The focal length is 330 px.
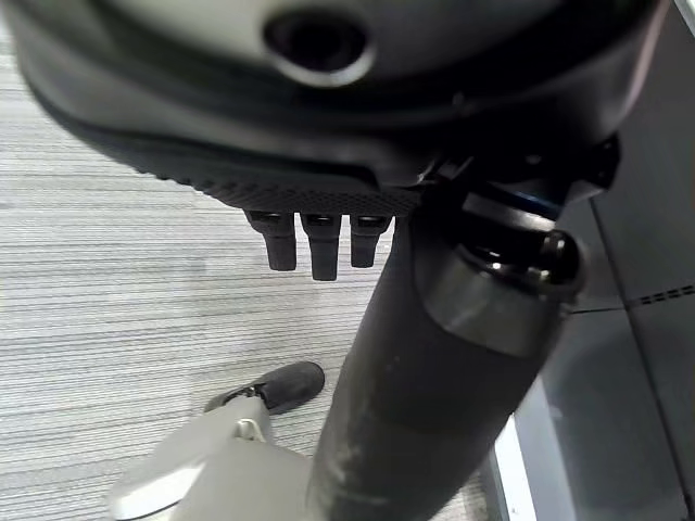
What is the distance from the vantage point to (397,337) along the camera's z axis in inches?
2.84

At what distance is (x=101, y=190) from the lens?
0.546 metres

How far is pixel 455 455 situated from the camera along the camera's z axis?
76mm

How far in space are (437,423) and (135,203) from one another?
64.1 cm

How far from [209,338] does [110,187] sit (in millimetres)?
306

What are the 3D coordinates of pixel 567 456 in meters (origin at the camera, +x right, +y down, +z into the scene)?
(0.277, 0.248, 0.443)

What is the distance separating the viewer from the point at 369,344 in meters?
0.080

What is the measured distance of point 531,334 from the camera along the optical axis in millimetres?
64

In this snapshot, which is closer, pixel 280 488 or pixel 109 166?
pixel 280 488

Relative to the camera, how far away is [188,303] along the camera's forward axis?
530 millimetres

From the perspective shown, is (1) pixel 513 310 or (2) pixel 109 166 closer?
(1) pixel 513 310

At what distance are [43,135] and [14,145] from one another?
0.047m

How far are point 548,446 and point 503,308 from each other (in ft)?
1.625

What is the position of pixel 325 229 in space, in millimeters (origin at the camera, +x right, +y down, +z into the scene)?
(-15, -17, 129)

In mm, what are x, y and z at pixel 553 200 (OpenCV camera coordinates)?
(37, -14, 65)

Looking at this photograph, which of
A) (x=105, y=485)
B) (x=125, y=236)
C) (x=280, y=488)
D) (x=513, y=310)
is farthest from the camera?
(x=125, y=236)

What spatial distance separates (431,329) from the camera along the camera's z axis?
6.7cm

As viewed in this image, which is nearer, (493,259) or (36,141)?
(493,259)

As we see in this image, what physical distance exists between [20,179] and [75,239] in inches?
5.46

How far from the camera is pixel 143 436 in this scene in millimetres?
474

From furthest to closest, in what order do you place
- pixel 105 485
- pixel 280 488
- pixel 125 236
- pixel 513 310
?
pixel 125 236 > pixel 105 485 > pixel 280 488 > pixel 513 310

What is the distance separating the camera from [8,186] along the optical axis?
519 millimetres

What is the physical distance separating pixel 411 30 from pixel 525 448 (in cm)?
52.2
